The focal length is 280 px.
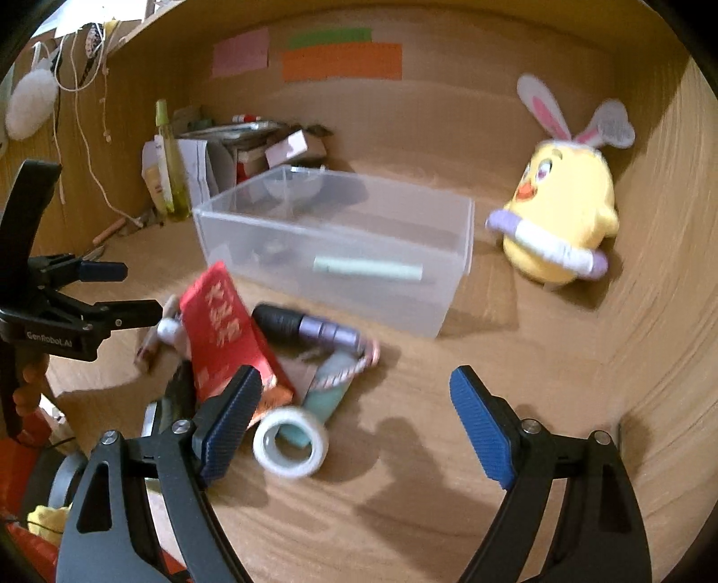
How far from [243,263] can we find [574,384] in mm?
338

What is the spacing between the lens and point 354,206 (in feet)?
1.140

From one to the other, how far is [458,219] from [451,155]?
0.444 ft

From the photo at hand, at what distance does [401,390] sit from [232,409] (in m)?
0.134

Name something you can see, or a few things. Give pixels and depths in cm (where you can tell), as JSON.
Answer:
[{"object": "clear plastic bin", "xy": [462, 242]}, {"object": "pale green tube", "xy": [368, 267], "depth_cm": 20.5}, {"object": "green bottle", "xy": [168, 165], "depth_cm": 33.6}]

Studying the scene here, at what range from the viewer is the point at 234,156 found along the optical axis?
1.208 ft

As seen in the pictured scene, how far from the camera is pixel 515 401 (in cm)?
17.6

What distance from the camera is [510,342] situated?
222 millimetres

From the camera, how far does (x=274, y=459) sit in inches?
4.93

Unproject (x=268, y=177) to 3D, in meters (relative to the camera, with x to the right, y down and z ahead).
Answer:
(-0.112, -0.157, 0.326)

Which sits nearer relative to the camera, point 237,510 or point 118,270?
point 237,510

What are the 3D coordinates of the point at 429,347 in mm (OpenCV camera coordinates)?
(61, 41, 218)

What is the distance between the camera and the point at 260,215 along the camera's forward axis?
0.334 metres

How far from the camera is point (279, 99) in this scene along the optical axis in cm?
38.9

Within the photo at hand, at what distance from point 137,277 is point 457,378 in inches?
14.73

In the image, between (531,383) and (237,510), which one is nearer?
(237,510)

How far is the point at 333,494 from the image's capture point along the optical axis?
0.423ft
